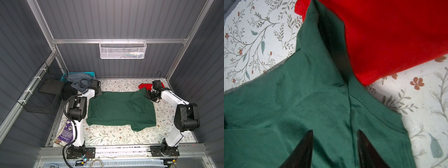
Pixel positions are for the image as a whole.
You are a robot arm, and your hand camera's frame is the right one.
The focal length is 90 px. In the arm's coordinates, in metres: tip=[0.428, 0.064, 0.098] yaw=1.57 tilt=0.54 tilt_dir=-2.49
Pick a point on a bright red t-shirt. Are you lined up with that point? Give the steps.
Bright red t-shirt: pixel (401, 36)
Going straight down, the gripper lands at: (348, 111)
Gap right in the image ≈ 0.067 m
Gap up in the image ≈ 0.098 m
Image right, in the arm's axes = (cos(yaw), sin(yaw)) = (cos(1.57), sin(1.57)) = (0.001, 1.000)
Image up, in the arm's axes = (-sin(yaw), cos(yaw)) = (-1.000, 0.001)
Move = gap right × image right + gap up × image up = 0.067 × (0.001, 1.000) + 0.098 × (-1.000, 0.001) = (-0.098, 0.067) m
Target = tip + move = (0.428, 0.064) + (-0.098, 0.067) = (0.330, 0.131) m
Distance to move = √((-0.098)² + 0.067²) = 0.119 m
Lined up (within 0.02 m)? 0.119 ≥ 0.02, so no
